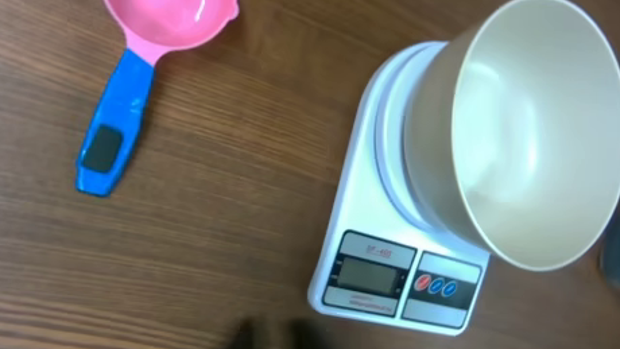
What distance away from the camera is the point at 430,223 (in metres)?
0.314

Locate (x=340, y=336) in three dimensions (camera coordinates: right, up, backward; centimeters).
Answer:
(2.3, -12.2, -32.8)

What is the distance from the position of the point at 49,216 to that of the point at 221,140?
0.362 ft

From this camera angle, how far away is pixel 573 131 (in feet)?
1.077

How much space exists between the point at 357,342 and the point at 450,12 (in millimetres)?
280

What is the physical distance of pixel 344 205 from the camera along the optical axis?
0.301 meters

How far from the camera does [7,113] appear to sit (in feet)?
0.743

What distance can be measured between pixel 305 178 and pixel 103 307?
0.154m

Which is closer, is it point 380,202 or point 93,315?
point 93,315

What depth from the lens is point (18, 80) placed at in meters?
0.229

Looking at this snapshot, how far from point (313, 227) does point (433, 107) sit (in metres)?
0.118

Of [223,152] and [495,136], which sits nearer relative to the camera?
[223,152]

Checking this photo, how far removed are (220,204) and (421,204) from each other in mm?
133

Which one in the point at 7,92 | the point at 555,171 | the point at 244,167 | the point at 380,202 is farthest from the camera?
the point at 555,171

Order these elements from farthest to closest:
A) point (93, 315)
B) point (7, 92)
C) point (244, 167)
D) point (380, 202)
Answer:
1. point (380, 202)
2. point (244, 167)
3. point (93, 315)
4. point (7, 92)

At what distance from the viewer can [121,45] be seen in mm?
254

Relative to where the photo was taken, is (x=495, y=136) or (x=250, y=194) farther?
(x=495, y=136)

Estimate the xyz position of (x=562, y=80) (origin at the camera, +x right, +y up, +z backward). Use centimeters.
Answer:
(17.9, 6.7, -32.2)

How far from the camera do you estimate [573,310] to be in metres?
0.461

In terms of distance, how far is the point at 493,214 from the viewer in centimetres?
33.5

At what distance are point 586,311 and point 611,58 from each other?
295mm

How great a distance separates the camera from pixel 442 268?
34.6cm

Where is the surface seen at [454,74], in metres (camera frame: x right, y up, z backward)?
(0.077, 0.053, -0.238)
